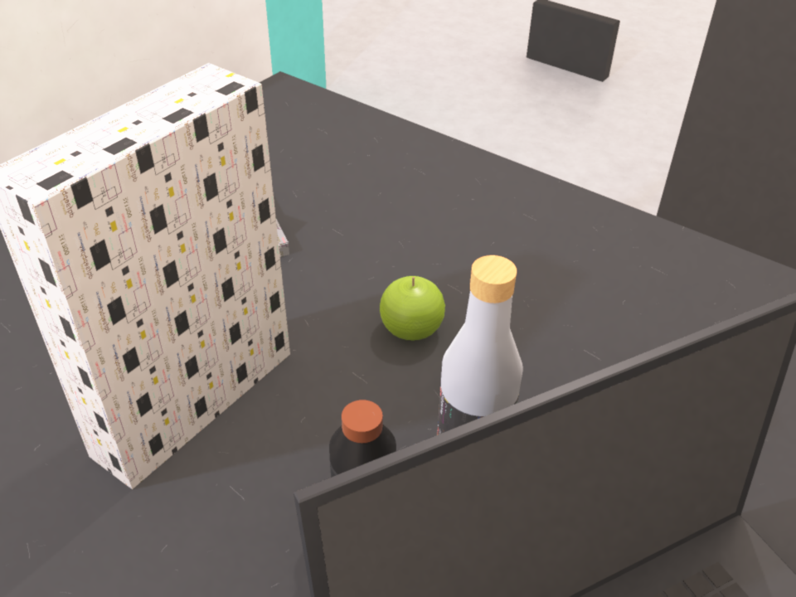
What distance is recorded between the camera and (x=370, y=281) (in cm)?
88.8

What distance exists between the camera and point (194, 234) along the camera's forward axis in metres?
0.62

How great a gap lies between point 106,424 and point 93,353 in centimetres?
7.8

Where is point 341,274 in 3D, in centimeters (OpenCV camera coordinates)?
(-6.3, -2.7, 89.7)

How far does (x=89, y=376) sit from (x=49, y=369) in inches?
8.72

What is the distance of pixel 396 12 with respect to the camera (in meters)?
3.74

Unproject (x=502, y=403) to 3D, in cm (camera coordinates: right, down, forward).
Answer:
(7.6, 7.7, 59.5)

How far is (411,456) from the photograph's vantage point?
43.1cm

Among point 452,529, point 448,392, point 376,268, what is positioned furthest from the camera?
point 376,268

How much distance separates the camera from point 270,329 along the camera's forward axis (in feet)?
2.48

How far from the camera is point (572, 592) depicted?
0.59 m

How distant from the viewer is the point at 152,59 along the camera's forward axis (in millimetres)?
1087

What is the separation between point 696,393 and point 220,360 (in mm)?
394

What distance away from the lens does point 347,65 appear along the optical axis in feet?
10.93

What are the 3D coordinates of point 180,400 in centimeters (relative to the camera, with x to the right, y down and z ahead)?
(-18.4, 8.7, 68.7)

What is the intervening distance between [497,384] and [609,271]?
1.232ft

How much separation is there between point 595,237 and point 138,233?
56.5 centimetres

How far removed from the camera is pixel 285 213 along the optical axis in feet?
3.21

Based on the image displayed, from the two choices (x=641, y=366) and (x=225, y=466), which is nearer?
(x=641, y=366)

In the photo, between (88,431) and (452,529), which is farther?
(88,431)

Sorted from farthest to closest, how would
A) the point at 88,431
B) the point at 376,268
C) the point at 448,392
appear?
the point at 376,268 > the point at 88,431 > the point at 448,392

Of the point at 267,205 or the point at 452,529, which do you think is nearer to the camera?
the point at 452,529

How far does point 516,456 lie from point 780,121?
5.618ft
